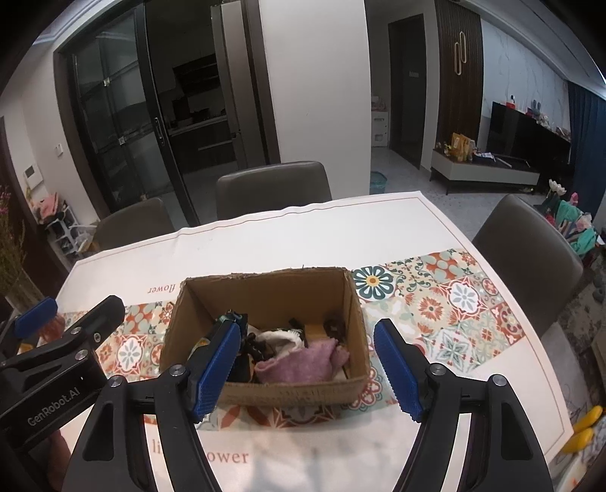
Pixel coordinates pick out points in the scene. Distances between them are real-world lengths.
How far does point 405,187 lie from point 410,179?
0.263 meters

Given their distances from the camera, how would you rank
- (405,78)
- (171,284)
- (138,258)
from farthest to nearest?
(405,78) > (138,258) > (171,284)

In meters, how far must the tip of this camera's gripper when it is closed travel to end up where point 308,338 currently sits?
0.266

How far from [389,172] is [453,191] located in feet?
2.691

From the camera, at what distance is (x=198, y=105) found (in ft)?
9.083

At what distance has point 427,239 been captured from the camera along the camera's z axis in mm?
552

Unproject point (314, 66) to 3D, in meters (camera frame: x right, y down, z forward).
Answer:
(0.045, -1.097, 0.982)

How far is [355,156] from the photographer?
142.3cm

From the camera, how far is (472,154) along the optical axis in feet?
6.175

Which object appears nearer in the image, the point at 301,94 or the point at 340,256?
the point at 340,256

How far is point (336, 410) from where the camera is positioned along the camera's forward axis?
29.9 centimetres

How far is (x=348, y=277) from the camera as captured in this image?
0.293m

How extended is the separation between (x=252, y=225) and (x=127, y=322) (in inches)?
17.53

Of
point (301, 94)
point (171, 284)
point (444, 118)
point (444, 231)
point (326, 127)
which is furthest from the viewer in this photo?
point (444, 118)

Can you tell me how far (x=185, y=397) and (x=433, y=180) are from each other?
116.75 inches

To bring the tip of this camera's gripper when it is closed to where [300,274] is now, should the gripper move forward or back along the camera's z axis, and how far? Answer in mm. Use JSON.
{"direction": "forward", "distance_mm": 175}

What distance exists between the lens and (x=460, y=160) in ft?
6.172

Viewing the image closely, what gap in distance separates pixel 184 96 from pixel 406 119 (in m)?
3.399

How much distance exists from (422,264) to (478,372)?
0.278 meters

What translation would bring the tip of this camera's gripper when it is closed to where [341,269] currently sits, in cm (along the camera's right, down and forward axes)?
(4.3, -2.6, 16.9)

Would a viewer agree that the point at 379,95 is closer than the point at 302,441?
No

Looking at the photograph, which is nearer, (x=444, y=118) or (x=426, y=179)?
(x=444, y=118)

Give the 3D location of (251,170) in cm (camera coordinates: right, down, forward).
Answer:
(-18.0, -29.5, 70.8)

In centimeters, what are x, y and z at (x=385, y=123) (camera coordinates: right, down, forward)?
(124.4, -216.3, 308.2)

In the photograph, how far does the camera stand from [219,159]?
3.114 meters

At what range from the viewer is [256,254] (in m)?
0.571

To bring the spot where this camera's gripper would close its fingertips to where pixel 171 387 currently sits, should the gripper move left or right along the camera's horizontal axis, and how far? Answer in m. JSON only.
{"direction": "left", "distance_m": 0.052}
